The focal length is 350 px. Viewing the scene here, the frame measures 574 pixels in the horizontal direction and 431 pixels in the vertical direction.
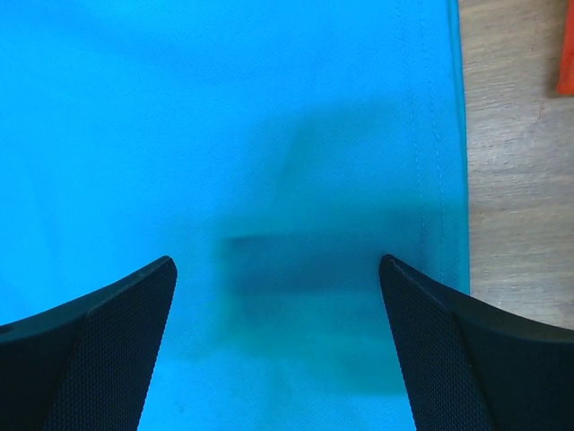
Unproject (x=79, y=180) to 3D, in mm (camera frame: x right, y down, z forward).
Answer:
(-113, -20, 188)

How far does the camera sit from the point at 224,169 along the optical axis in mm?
165

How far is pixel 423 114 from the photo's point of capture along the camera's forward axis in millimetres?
140

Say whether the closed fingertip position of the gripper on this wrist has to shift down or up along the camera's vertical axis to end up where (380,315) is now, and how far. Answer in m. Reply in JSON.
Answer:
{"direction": "down", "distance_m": 0.024}

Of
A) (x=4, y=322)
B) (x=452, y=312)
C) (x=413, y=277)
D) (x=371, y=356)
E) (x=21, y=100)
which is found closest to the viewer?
(x=452, y=312)

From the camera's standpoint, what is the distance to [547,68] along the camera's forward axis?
127 millimetres

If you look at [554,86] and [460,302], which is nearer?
[460,302]

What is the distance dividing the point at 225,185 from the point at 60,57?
0.111m

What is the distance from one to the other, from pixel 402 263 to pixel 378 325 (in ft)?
0.136

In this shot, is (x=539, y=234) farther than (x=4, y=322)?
No

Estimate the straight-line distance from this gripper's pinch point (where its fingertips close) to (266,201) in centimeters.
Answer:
3.0

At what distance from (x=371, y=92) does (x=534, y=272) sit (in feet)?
0.320

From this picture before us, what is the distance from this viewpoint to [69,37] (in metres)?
0.176

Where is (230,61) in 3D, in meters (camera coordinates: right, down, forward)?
(-0.026, -0.070, 0.157)

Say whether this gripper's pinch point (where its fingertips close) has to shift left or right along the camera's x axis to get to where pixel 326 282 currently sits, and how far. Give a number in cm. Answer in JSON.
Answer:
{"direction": "right", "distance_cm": 2.3}

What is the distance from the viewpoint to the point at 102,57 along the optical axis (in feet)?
0.567

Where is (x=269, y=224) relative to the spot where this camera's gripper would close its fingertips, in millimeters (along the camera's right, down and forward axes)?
(-3, -16, 15)

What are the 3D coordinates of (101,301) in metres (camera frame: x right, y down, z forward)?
(-0.052, 0.023, 0.096)

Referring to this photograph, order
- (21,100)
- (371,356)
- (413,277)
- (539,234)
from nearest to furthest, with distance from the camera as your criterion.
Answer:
(413,277)
(539,234)
(371,356)
(21,100)

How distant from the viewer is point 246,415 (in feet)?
0.601

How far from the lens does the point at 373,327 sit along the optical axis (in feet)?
0.522

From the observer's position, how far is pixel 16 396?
64mm

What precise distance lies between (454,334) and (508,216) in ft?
0.260

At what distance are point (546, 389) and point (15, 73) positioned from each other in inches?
9.97

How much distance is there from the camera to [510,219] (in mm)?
138

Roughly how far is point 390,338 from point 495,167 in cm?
8.4

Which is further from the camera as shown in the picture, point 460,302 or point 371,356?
point 371,356
